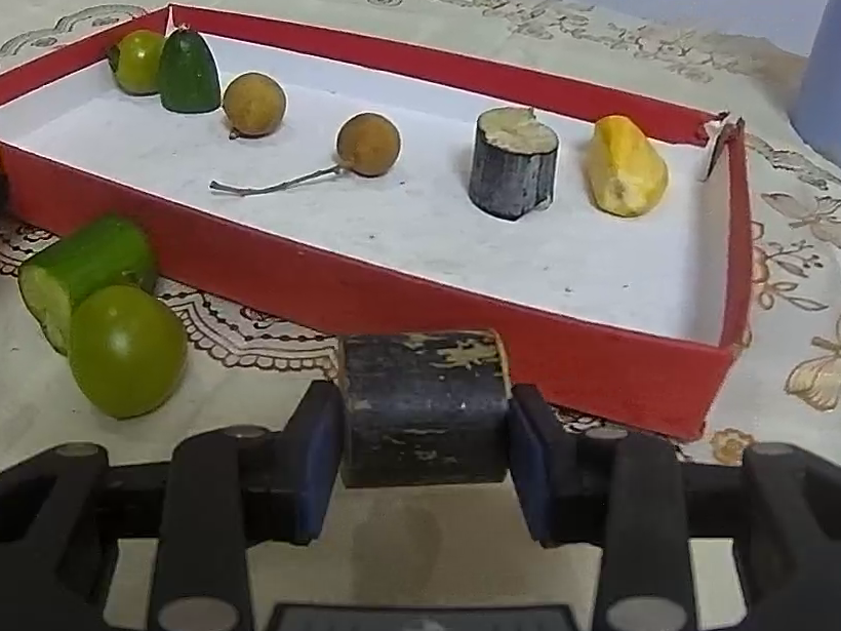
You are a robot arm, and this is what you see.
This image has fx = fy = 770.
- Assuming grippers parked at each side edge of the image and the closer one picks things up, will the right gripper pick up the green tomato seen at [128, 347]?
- No.
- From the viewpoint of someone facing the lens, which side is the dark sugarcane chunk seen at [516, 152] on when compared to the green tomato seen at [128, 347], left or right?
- Left.
